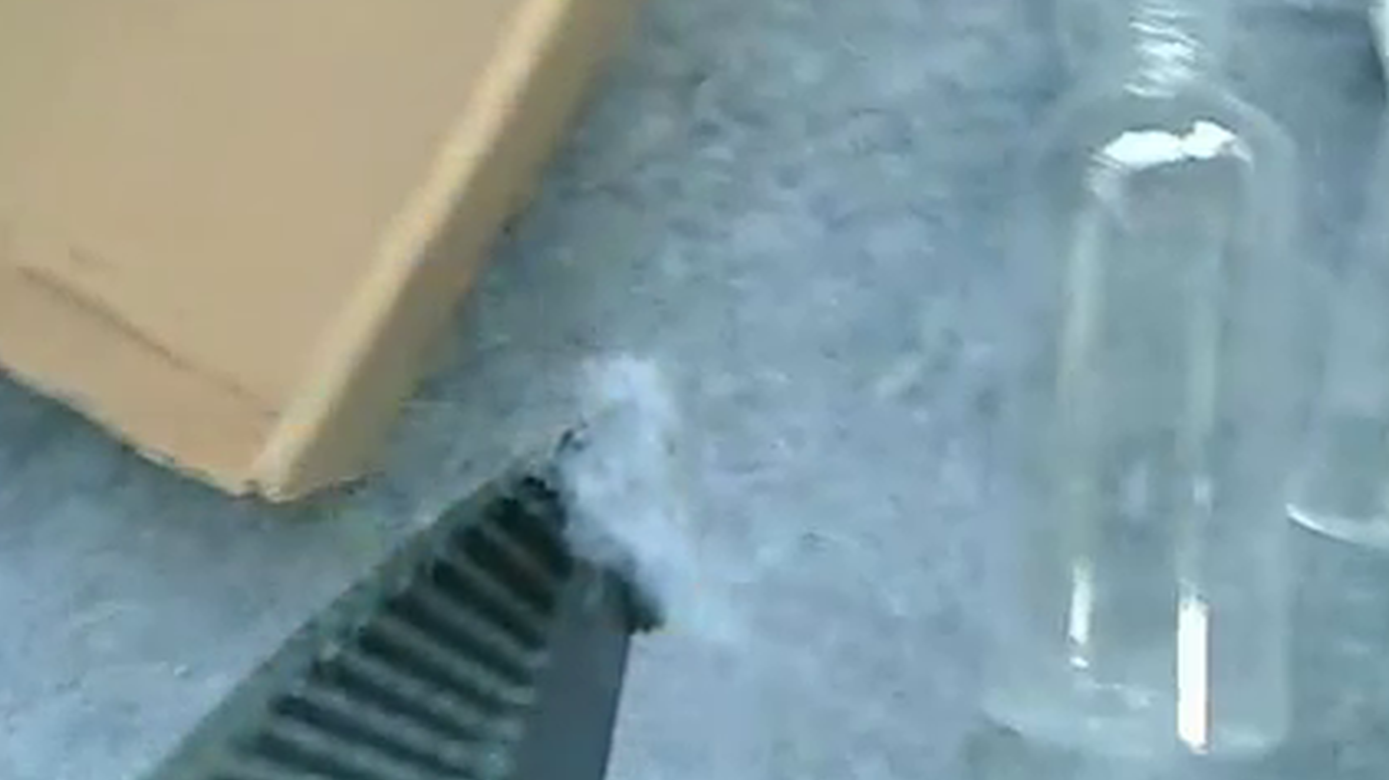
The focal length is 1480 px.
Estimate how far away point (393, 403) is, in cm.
23.7
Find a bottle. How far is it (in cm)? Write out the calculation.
Pixel: (1143, 594)
Edges: (1009, 363), (1286, 367)
Span in the image = √((1286 - 1009)² + (367 - 363)²) = 277 px
Physical span ≈ 4.2 cm
Distance = focal length × physical span / span in the image = 1480 × 4.2 / 277 = 22.4 cm
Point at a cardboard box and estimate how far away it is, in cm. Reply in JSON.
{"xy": [149, 51], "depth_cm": 26.2}
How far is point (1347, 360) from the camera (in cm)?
23.2
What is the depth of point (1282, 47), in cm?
24.0
